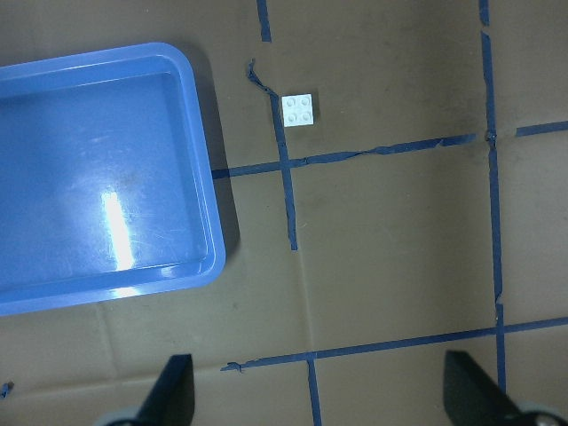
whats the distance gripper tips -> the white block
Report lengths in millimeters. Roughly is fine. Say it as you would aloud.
Three hundred twenty-nine millimetres
